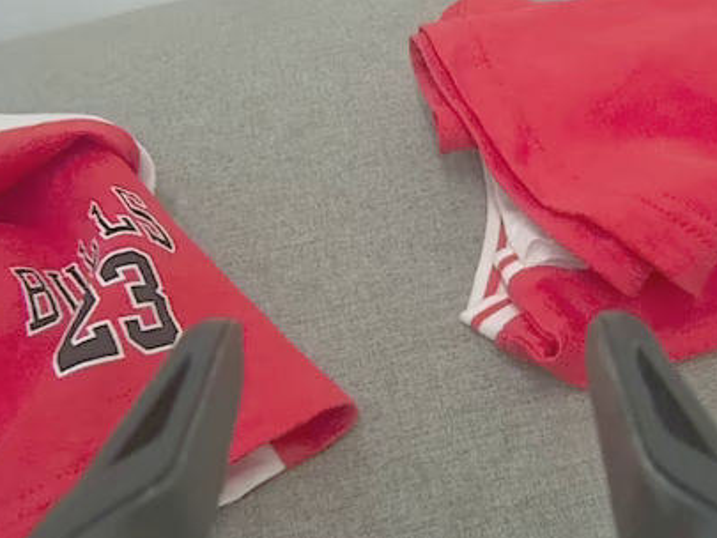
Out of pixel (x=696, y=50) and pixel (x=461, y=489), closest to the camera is pixel (x=461, y=489).
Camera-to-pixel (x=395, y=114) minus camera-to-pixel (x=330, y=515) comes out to 4.6 inches.
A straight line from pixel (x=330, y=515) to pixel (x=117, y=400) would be 2.4 inches long.
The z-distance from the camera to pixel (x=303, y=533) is 8.6 inches.
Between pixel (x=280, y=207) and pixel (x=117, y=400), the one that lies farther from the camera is pixel (x=280, y=207).
